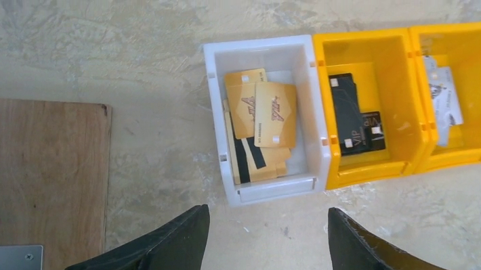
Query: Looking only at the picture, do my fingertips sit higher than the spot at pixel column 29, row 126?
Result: no
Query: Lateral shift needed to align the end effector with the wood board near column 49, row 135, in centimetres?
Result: 26.8 left
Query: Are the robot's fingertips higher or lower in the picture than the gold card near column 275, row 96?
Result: lower
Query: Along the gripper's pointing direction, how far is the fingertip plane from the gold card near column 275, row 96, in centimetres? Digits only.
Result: 23.9
